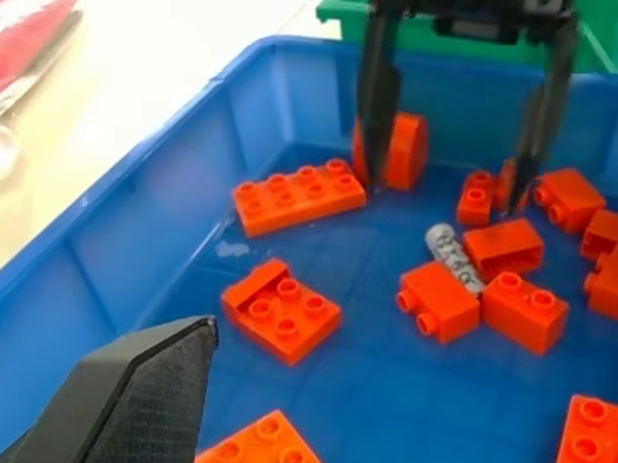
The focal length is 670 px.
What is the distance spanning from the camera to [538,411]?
0.730ft

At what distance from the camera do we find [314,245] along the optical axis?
1.002ft

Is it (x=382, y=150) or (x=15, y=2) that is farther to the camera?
(x=15, y=2)

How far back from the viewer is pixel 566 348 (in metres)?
0.243

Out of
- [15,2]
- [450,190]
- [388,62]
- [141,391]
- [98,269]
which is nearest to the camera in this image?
[141,391]

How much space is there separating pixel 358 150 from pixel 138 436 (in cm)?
24.2

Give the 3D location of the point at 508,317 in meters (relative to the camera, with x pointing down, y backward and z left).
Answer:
(0.033, -0.245, -0.076)

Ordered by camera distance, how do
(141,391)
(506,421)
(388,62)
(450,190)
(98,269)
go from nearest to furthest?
1. (141,391)
2. (506,421)
3. (98,269)
4. (388,62)
5. (450,190)

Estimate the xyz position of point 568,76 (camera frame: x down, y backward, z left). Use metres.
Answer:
(-0.059, -0.248, -0.098)

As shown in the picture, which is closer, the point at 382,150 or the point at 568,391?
the point at 568,391

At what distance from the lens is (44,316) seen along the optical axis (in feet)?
0.757

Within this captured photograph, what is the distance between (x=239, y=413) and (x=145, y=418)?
16.9cm

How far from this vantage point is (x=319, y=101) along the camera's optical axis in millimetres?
357

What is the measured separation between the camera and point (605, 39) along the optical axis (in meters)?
0.407

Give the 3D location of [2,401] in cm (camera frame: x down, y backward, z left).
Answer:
(5.5, -21.8, 9.8)

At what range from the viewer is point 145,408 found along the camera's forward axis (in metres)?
0.075

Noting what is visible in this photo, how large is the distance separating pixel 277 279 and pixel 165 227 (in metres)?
0.053

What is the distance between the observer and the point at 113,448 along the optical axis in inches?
2.61

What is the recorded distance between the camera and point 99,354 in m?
0.079

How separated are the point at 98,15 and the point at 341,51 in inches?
12.74

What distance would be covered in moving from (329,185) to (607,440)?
17.9cm

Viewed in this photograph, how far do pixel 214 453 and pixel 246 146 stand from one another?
0.171 metres
